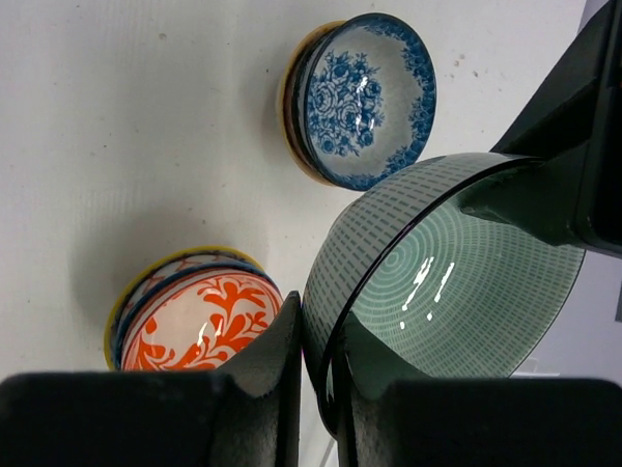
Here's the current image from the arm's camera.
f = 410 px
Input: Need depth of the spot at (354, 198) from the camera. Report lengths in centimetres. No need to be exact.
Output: 41
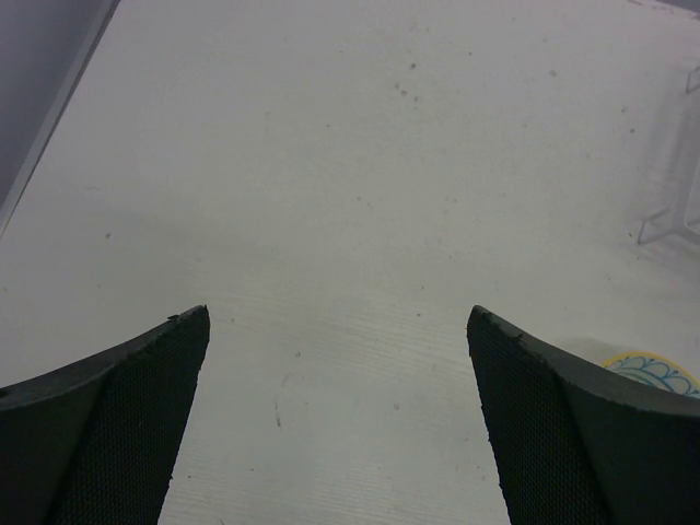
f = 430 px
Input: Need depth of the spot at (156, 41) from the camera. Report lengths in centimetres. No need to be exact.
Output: 43
